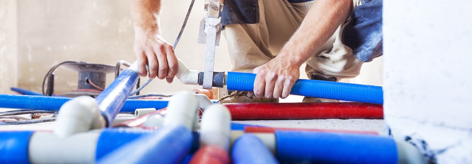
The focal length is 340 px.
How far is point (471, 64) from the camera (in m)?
0.351
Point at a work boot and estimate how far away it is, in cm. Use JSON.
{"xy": [245, 98], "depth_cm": 96.3}
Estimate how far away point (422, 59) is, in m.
0.379
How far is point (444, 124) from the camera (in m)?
0.371
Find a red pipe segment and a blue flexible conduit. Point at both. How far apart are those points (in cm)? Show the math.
Red pipe segment: at (304, 110), depth ≈ 78.7 cm
Blue flexible conduit: at (315, 89), depth ≈ 74.3 cm
Gap across the image ≈ 5.3 cm
Depth gap = 78.7 − 74.3 = 4.4 cm
Total distance = √(gap across the image² + depth gap²) = √(5.3² + 4.4²) = 6.9 cm
